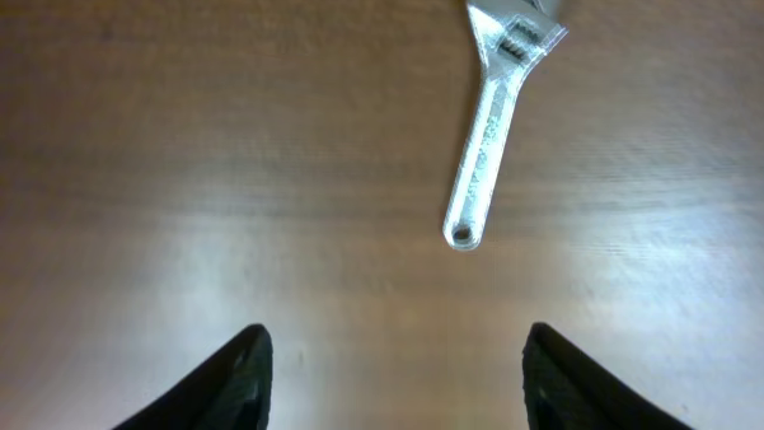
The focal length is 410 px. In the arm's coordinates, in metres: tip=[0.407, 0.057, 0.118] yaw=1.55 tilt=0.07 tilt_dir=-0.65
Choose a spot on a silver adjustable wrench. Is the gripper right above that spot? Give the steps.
Silver adjustable wrench: pixel (518, 31)
Where the gripper would land: (417, 143)
Error right in the picture ≈ 0.040 m
Error up in the picture ≈ 0.055 m
Picture right, in the arm's axes = (cos(yaw), sin(yaw)) = (cos(1.55), sin(1.55)) = (0.021, 1.000)
Picture up, in the arm's axes = (-sin(yaw), cos(yaw)) = (-1.000, 0.021)
Move = error right × picture right + error up × picture up = 0.040 × (0.021, 1.000) + 0.055 × (-1.000, 0.021) = (-0.054, 0.041) m
New position = tip + move = (0.407, 0.057) + (-0.054, 0.041) = (0.353, 0.098) m
Distance to move = √((-0.054)² + 0.041²) = 0.068 m
Lined up (within 0.02 m)? 0.068 ≥ 0.02, so no
